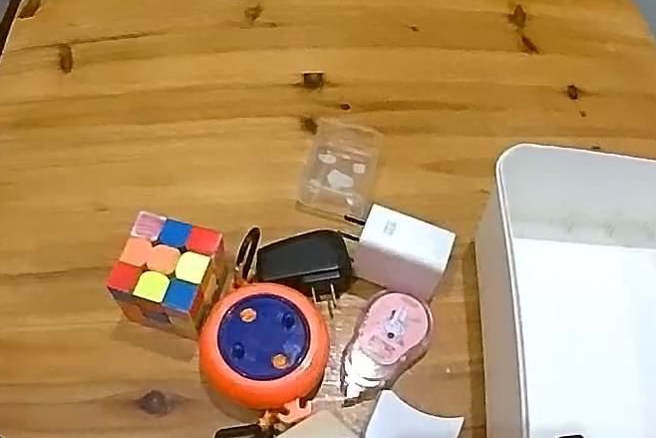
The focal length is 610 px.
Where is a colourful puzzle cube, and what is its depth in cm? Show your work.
Position in the image: (169, 271)
Endpoints: (122, 250), (217, 295)
Span in the image = √((217 - 122)² + (295 - 250)²) = 105 px
True span ≈ 6.4 cm
Distance from the camera = focal length × true span / span in the image = 610 × 6.4 / 105 = 37.2 cm
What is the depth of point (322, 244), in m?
0.398
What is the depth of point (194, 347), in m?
0.394
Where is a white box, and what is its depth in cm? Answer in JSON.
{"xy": [646, 294], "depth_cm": 40.2}
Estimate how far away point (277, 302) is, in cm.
36.9
